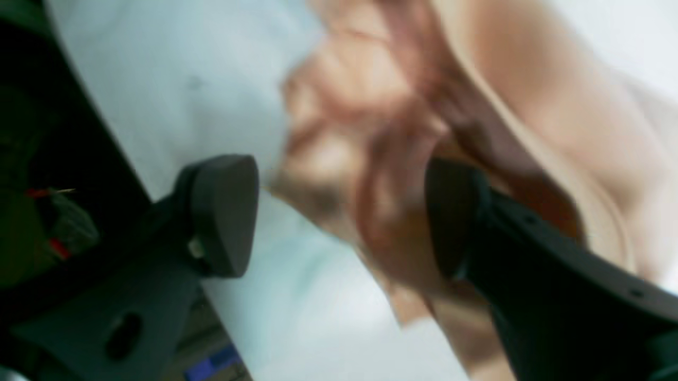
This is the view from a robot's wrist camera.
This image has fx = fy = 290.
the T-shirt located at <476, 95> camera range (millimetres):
169
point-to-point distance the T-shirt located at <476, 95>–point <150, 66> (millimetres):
282
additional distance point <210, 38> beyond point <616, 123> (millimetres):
74
